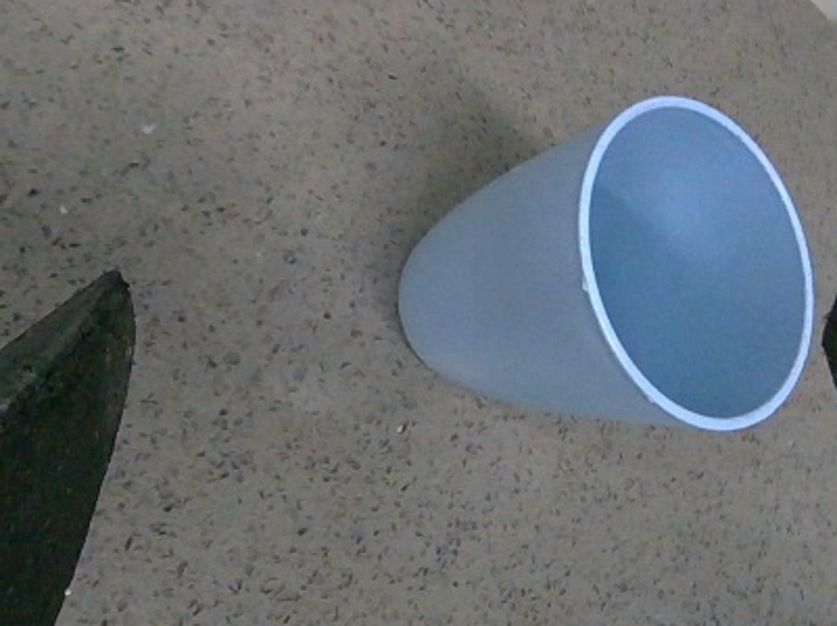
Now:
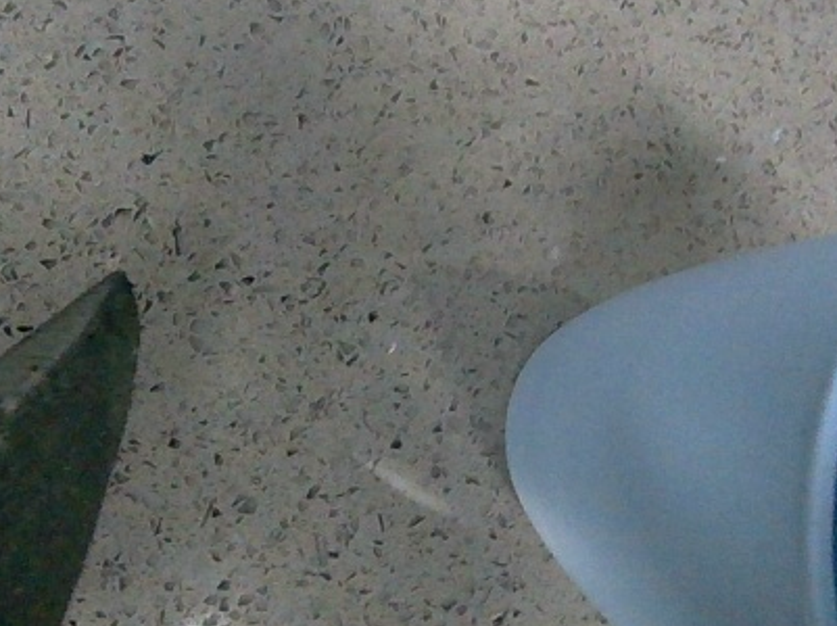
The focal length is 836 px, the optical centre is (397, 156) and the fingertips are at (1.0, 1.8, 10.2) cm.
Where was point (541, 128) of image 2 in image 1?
[401, 107]
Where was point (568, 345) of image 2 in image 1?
[431, 244]
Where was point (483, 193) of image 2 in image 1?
[367, 149]
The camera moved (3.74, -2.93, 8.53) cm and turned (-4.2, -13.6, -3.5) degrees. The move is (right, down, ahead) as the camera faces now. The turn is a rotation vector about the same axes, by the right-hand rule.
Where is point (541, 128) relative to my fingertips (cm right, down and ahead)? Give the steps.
Match in image 1: (401, 107)
Lens distortion: small
Without the rotation = (401, 107) rotated by (4.2, 13.6, 3.5) degrees = (609, 49)
Parallax in y = 49 - 128 = -79 px
Pixels from centre = 49 - 156 = -107 px
Depth = (focal length * move down - pixels from centre * move ahead) / parallax = (836 * (-2.93) - (-107) * 8.53) / (-79) = (-2449.48 - (-912.71)) / (-79) = -1536.77 / (-79) = 19.5 cm
Right of the camera = (x - centre x) * depth / focal length = (541 - 397) * 19.5 / 836 = 3.4 cm
Down from the camera = (y - centre y) * depth / focal length = (128 - 156) * 19.5 / 836 = -0.7 cm
Offset = (right, down, depth) - fingertips = (3.4, -0.7, 19.5) - (1.0, 1.8, 10.2) = (2.4, -2.5, 9.3) cm
If I closed now, would that point be between the fingertips? no
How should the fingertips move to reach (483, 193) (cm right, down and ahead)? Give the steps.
Match in image 1: (367, 149)
Lens distortion: small
Without the rotation = (367, 149) rotated by (4.2, 13.6, 3.5) degrees = (570, 91)
Parallax in y = 91 - 193 = -102 px
Pixels from centre = 91 - 156 = -65 px
Depth = (focal length * move down - pixels from centre * move ahead) / parallax = (836 * (-2.93) - (-65) * 8.53) / (-102) = (-2449.48 - (-554.45)) / (-102) = -1895.03 / (-102) = 18.6 cm
Right of the camera = (x - centre x) * depth / focal length = (483 - 397) * 18.6 / 836 = 1.9 cm
Down from the camera = (y - centre y) * depth / focal length = (193 - 156) * 18.6 / 836 = 0.8 cm
Offset = (right, down, depth) - fingertips = (1.9, 0.8, 18.6) - (1.0, 1.8, 10.2) = (0.9, -1.0, 8.4) cm
If I closed now, would that point be between the fingertips? no
